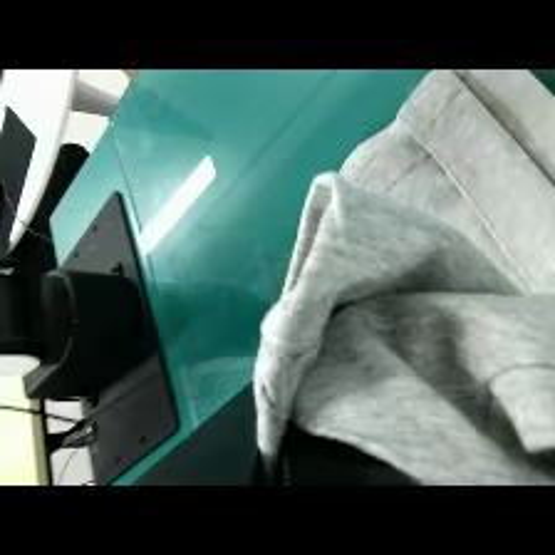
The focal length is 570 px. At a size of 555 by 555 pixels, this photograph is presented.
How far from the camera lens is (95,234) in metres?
0.648

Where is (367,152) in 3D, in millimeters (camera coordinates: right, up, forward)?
(77, 94, 343)

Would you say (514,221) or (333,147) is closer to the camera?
(514,221)

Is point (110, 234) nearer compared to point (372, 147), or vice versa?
point (372, 147)

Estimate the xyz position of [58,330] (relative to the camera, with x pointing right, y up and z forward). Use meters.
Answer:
(-0.171, -0.021, 0.533)

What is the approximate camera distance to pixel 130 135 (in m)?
0.604

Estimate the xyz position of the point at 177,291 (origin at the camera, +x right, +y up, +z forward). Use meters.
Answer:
(-0.059, 0.016, 0.525)

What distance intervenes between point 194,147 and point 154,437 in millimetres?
270

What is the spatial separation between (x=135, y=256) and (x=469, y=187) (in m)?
0.366

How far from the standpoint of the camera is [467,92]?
301 millimetres

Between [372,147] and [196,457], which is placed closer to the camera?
[196,457]

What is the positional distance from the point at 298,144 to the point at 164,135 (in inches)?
7.38

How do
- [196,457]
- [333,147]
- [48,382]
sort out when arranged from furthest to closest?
[48,382], [333,147], [196,457]

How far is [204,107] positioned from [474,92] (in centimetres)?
26.4

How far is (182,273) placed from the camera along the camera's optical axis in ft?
1.706

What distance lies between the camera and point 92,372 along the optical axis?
1.860 ft

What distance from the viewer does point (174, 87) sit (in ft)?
1.782

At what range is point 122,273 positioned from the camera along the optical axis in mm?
595

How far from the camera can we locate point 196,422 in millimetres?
492

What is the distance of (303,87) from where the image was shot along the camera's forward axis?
0.413m

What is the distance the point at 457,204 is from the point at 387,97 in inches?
3.90

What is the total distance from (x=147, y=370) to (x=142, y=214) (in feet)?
0.522

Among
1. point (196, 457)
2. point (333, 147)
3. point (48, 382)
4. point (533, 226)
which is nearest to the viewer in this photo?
point (196, 457)
